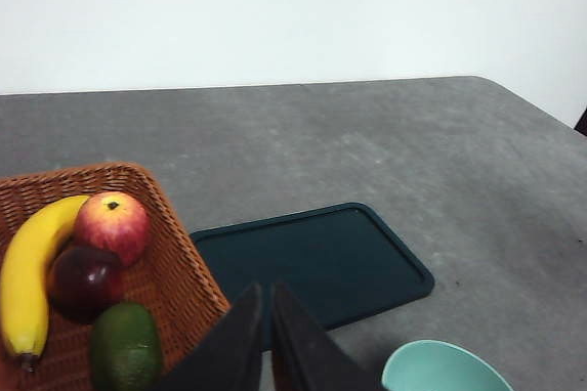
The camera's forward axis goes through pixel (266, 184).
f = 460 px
<question>How far is the dark green avocado from the closed-fingertip point along each camera axis (x right, y down, z forward)? Report x, y, z in m, measured from the fingertips.</question>
<answer>(-0.106, 0.096, 0.225)</answer>
<question>vector from the fingertips to the banana, camera axes (x right, y down, z forward), in m?</question>
<answer>(-0.203, 0.053, 0.268)</answer>
<question>Find the displacement vector from the gripper fingertips to the red-orange apple, in m, with components along the camera axes, x right, y down, z forward.</question>
<answer>(-0.143, 0.010, 0.308)</answer>
